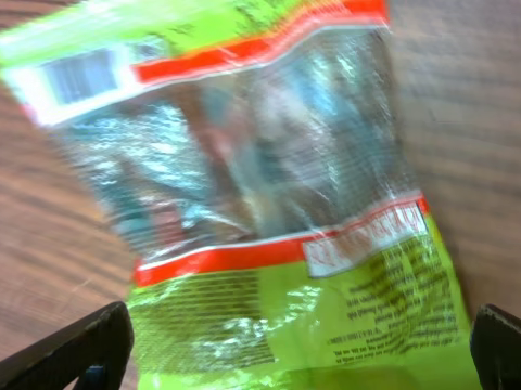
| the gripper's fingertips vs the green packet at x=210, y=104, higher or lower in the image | lower |
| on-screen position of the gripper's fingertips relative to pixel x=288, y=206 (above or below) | below |
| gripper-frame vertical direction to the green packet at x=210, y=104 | up |
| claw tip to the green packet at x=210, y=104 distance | 9.2 centimetres |
